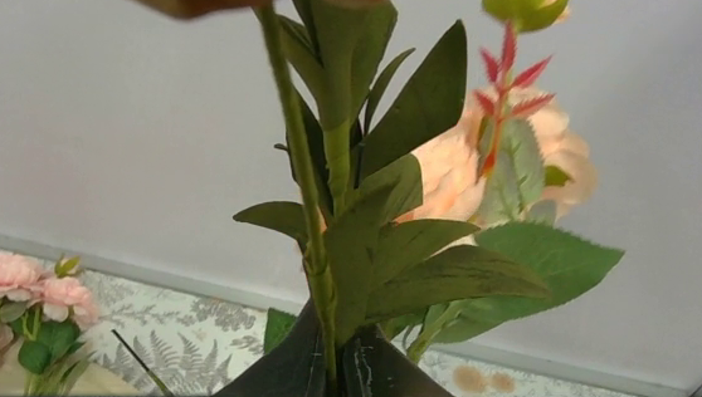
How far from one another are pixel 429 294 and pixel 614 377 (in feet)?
2.16

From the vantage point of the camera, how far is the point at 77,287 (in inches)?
22.58

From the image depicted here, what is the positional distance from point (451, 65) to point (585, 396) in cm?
63.0

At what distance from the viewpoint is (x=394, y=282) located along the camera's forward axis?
0.400 feet

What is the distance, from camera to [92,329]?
59.8cm

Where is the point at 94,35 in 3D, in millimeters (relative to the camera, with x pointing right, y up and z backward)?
(-247, 156, -530)

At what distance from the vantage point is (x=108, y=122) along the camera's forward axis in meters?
0.58

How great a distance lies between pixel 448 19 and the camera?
474 millimetres

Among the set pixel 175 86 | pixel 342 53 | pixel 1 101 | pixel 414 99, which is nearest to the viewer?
pixel 342 53

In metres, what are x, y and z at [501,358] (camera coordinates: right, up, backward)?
(0.185, -0.198, -0.659)

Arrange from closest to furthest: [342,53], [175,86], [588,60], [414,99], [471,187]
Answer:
[342,53] → [414,99] → [471,187] → [588,60] → [175,86]

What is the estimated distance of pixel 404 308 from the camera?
0.12m

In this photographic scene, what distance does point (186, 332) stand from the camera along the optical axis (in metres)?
0.62

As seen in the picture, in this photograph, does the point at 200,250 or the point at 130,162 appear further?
the point at 200,250

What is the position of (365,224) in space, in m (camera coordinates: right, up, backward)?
(0.003, -0.005, -0.113)

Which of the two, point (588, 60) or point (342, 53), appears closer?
point (342, 53)

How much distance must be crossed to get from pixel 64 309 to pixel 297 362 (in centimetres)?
55.7

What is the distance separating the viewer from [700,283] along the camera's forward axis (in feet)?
1.92

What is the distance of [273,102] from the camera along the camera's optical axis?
53.8 centimetres

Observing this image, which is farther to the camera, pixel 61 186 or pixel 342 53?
pixel 61 186

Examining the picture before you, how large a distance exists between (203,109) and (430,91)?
470mm

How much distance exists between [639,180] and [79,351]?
1.965ft

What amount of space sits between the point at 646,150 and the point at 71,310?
23.57 inches
